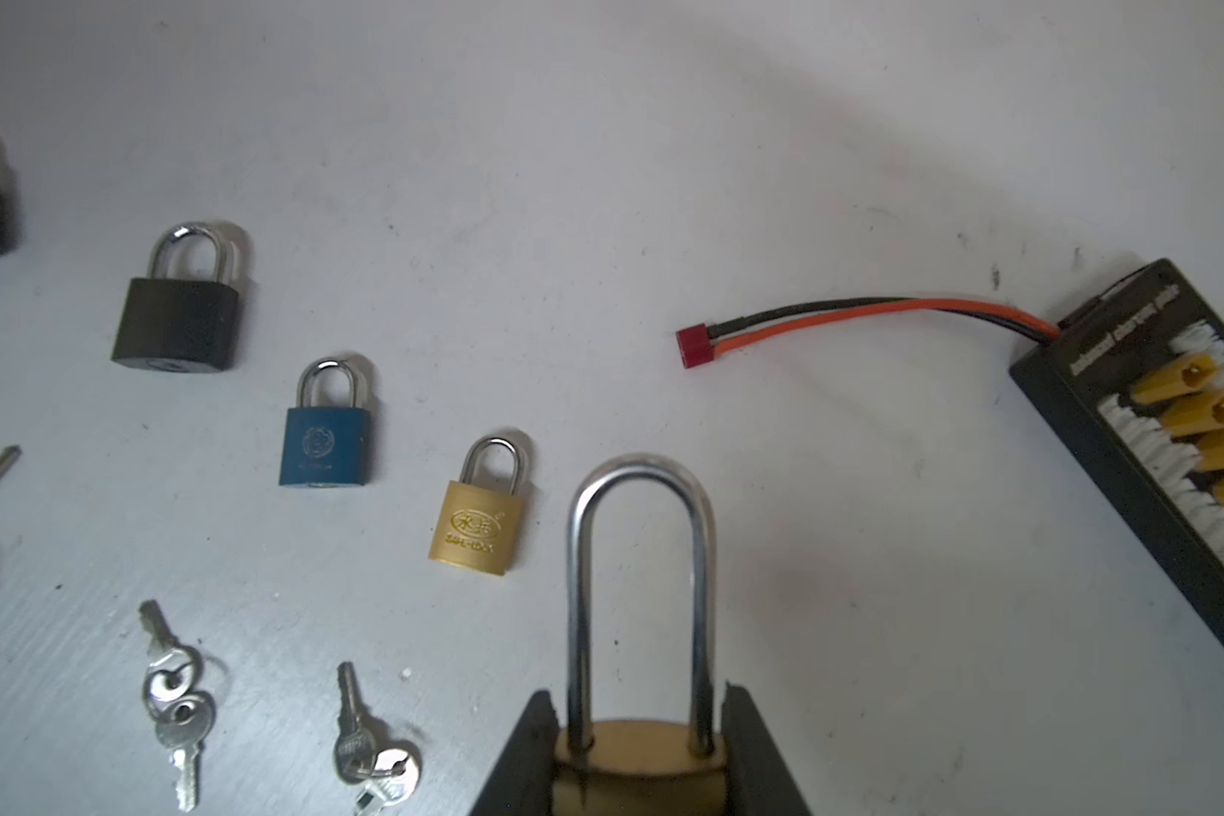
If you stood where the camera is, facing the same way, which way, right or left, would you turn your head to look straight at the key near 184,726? left
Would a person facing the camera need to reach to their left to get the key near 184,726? no
